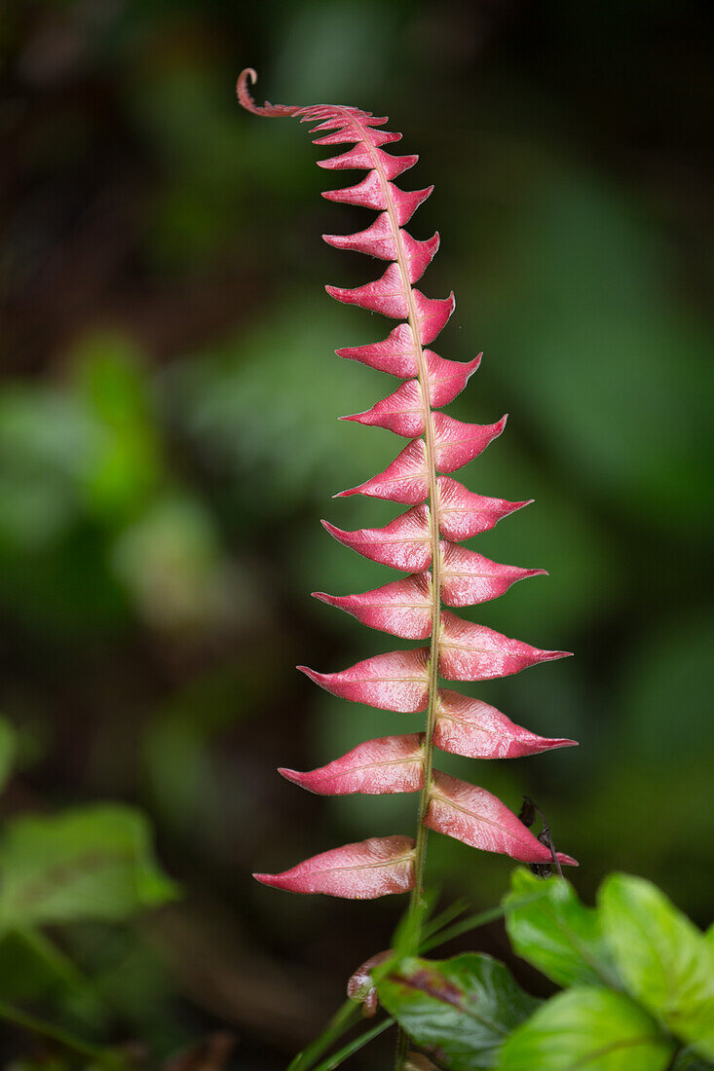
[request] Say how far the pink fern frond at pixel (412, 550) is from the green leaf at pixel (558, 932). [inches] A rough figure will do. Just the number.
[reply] 4
